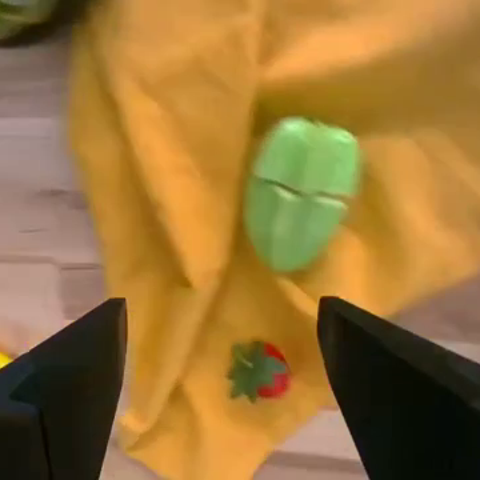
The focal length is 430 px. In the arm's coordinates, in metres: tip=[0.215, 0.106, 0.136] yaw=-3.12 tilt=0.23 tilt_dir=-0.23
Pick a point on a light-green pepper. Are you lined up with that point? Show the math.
Light-green pepper: pixel (302, 174)
Where the gripper would land: (259, 205)
Gap right in the picture ≈ 0.020 m
Gap up in the picture ≈ 0.018 m
Picture right, in the arm's axes = (cos(yaw), sin(yaw)) = (cos(-3.12), sin(-3.12)) = (-1.000, -0.022)
Picture up, in the arm's axes = (-sin(yaw), cos(yaw)) = (0.022, -1.000)
Move = gap right * picture right + gap up * picture up = 0.020 * (-1.000, -0.022) + 0.018 * (0.022, -1.000) = (-0.020, -0.018) m
New position = tip + move = (0.215, 0.106) + (-0.020, -0.018) = (0.195, 0.088) m
Length of the move = sqrt((-0.020)^2 + (-0.018)^2) = 0.027 m
Lined up (within 0.02 m)? 0.027 >= 0.02, so no
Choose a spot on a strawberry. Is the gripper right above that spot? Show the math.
Strawberry: pixel (259, 371)
Where the gripper would land: (259, 205)
Gap right in the picture ≈ 0.005 m
Gap up in the picture ≈ -0.097 m
Picture right, in the arm's axes = (cos(yaw), sin(yaw)) = (cos(-3.12), sin(-3.12)) = (-1.000, -0.022)
Picture up, in the arm's axes = (-sin(yaw), cos(yaw)) = (0.022, -1.000)
Move = gap right * picture right + gap up * picture up = 0.005 * (-1.000, -0.022) + (-0.097) * (0.022, -1.000) = (-0.007, 0.097) m
New position = tip + move = (0.215, 0.106) + (-0.007, 0.097) = (0.208, 0.203) m
Length of the move = sqrt((-0.007)^2 + 0.097^2) = 0.097 m
Lined up (within 0.02 m)? 0.097 >= 0.02, so no
